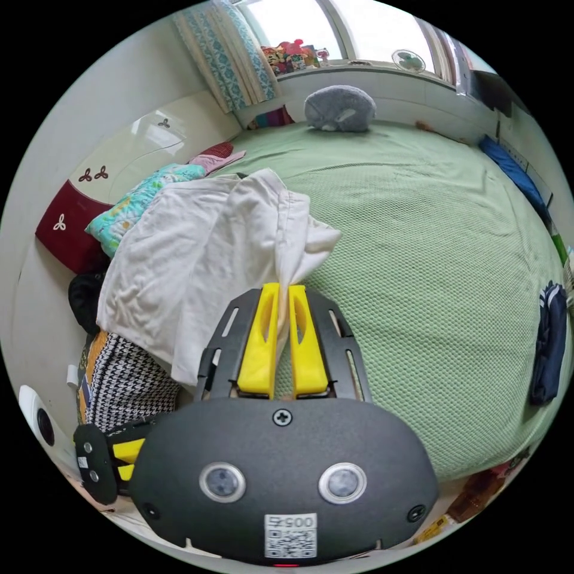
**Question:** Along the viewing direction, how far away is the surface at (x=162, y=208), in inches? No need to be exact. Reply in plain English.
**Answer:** The range from the camera to the surface at (x=162, y=208) is 11 inches.

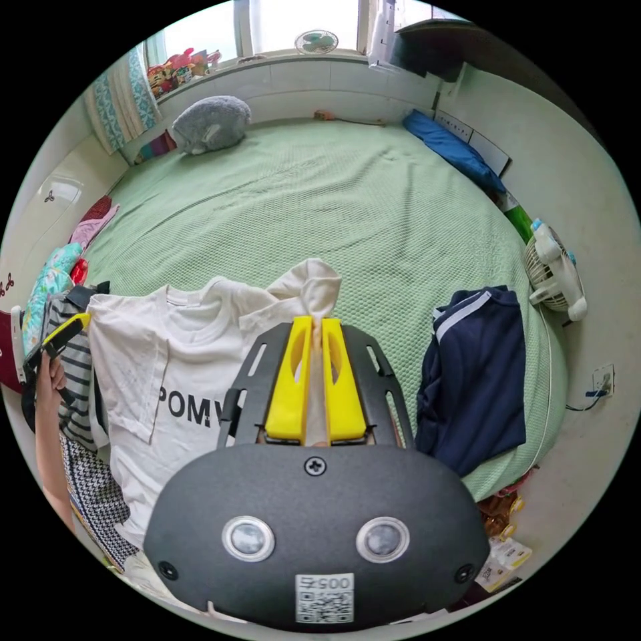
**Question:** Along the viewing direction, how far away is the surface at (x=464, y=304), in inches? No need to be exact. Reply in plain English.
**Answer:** The range from the camera to the surface at (x=464, y=304) is 10 inches.

